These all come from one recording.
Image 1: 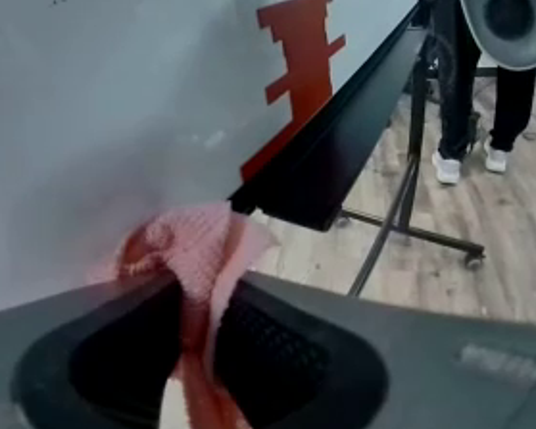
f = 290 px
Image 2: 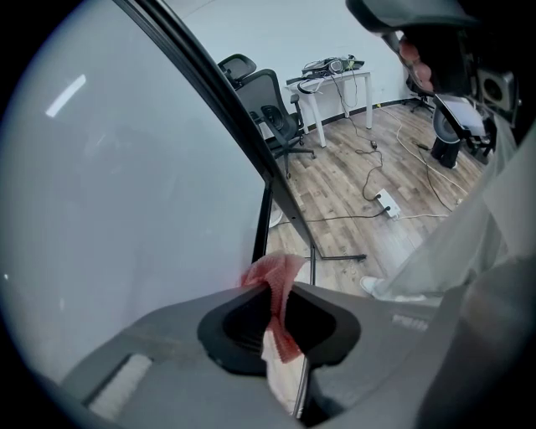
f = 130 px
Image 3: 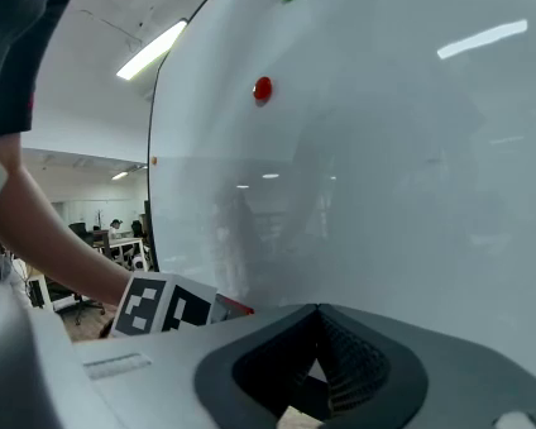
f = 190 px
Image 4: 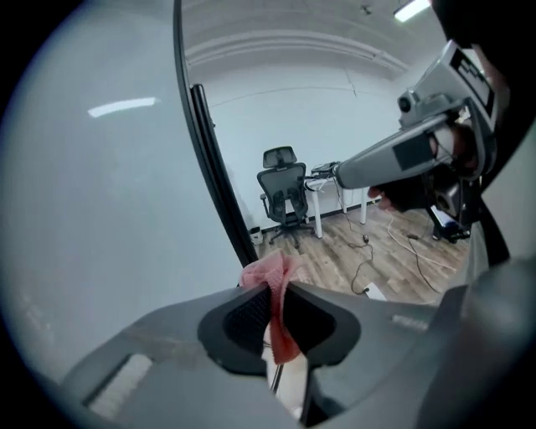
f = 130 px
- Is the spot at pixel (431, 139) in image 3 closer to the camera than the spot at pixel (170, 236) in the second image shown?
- No.
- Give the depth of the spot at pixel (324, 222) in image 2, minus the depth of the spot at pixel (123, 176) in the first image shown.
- 95.5 cm.
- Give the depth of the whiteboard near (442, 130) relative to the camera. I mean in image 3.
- 9.6 cm.
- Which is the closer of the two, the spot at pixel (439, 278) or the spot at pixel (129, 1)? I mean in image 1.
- The spot at pixel (129, 1).
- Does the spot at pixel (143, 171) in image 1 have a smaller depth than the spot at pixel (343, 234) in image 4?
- Yes.
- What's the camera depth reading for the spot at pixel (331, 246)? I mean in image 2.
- 93.7 cm.
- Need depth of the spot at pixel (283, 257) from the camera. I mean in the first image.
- 117.2 cm.
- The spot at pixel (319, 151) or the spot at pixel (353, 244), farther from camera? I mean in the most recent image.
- The spot at pixel (319, 151).
